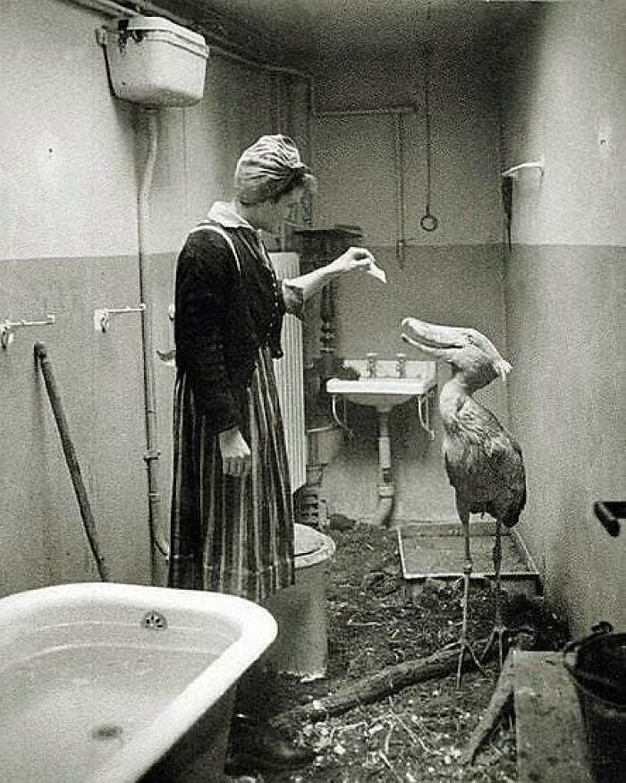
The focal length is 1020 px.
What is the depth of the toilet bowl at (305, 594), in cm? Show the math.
Edge pixels: (302, 524), (293, 676)
Physical size ≈ 30.6 cm
Size in the image = √((302 − 293)² + (676 − 524)²) = 152 px
Distance = focal length × physical size ÷ size in the image = 1020 × 30.6 ÷ 152 = 205.3 cm
